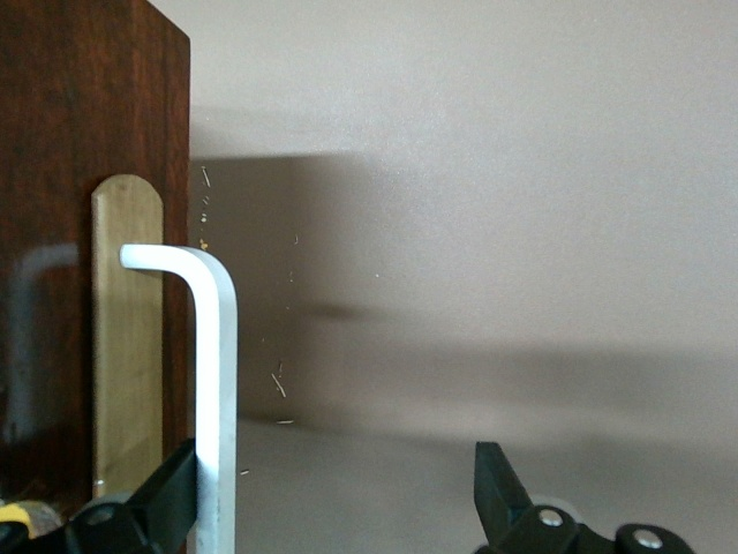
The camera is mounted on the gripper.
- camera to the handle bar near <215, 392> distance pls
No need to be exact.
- roughly 0.13 m
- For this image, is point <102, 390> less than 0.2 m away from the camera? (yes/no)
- yes
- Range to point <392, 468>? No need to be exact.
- roughly 0.27 m
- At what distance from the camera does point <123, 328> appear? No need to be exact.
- roughly 0.15 m
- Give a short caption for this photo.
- Gripper near a white handle on dark wood
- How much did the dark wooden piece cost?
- The photo doesn't show what the dark wooden piece cost, so I can't tell.
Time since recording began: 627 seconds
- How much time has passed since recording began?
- 627 seconds have passed since recording began.
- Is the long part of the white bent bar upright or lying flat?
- Upright
